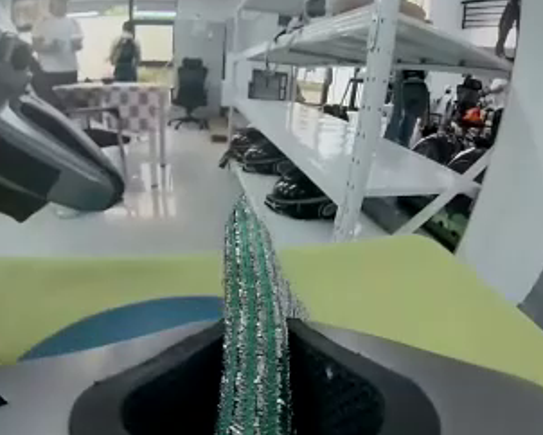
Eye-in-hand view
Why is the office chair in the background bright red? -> It isn't red; it's black.
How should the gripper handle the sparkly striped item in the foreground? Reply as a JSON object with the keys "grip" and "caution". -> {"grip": "close the jaws firmly on its sides", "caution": "avoid dragging its rough surface across things that scratch easily"}
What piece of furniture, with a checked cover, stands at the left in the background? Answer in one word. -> Table
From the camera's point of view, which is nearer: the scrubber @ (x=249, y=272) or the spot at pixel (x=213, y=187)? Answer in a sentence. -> The nearer to the camera, of the scrubber @ (x=249, y=272) and the spot at pixel (x=213, y=187), is the scrubber @ (x=249, y=272).
